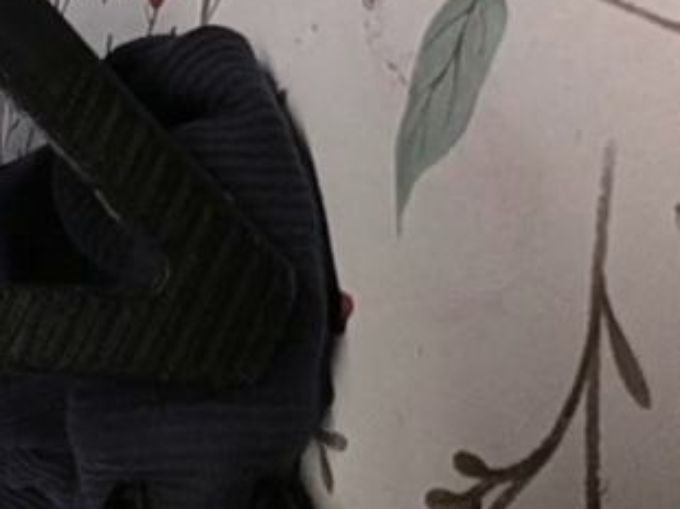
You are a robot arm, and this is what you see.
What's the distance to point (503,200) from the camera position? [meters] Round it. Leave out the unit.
0.09
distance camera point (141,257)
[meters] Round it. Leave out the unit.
0.08
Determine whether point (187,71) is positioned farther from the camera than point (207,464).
yes
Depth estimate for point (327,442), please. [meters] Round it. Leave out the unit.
0.10
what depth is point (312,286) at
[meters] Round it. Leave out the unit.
0.10
